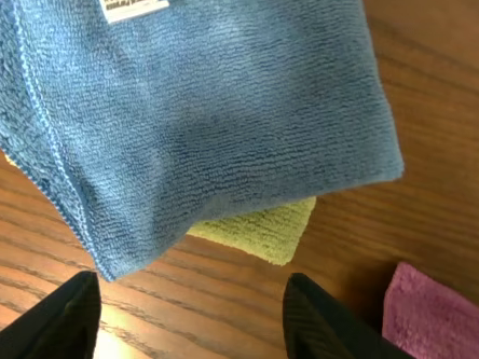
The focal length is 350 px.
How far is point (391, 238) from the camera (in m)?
0.20
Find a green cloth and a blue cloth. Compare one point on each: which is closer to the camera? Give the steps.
Green cloth: at (263, 233), depth: about 16.8 cm
Blue cloth: at (196, 112), depth: about 13.7 cm
Compare the depths: 13.7 < 16.8
Closer to the camera: blue cloth
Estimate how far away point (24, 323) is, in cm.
6.4
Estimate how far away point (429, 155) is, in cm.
19.9
